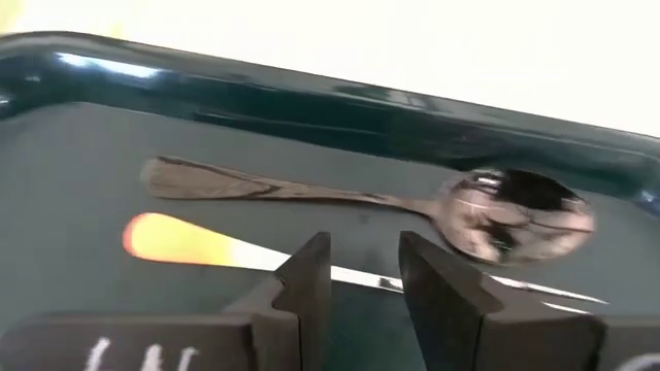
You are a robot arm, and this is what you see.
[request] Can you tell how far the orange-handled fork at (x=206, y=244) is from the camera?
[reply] Around 0.126 m.
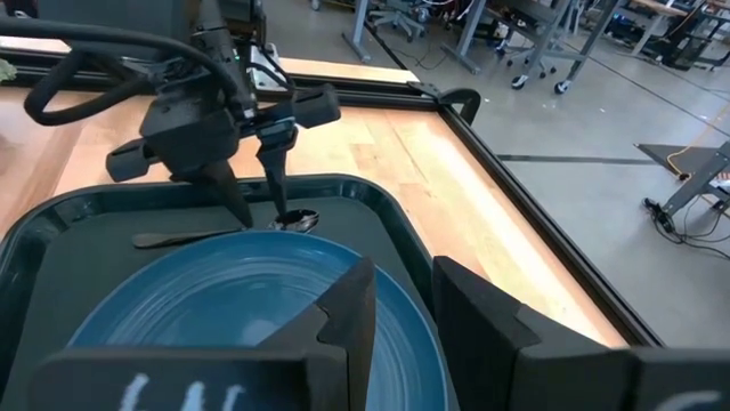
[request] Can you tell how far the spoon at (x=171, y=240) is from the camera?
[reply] Around 0.333 m.
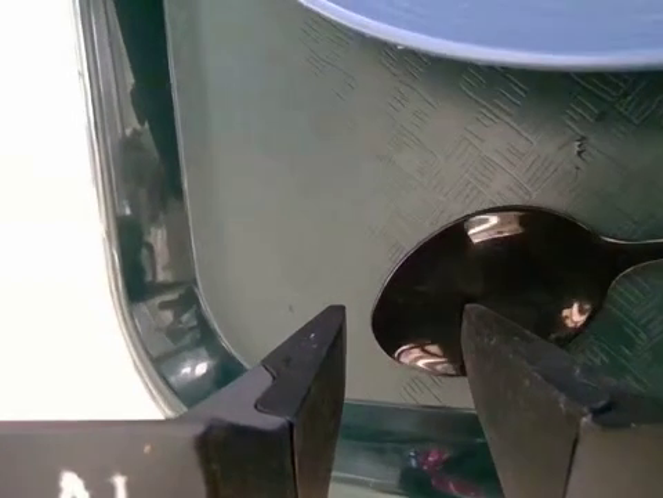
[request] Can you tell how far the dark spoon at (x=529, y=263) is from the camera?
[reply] Around 0.109 m.
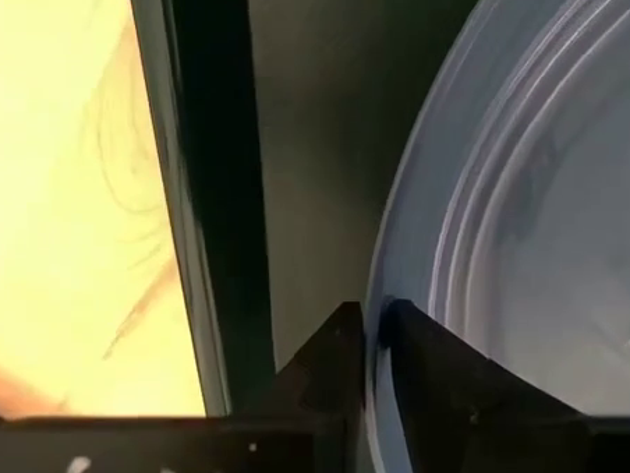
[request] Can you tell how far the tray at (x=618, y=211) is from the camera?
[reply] Around 0.126 m.
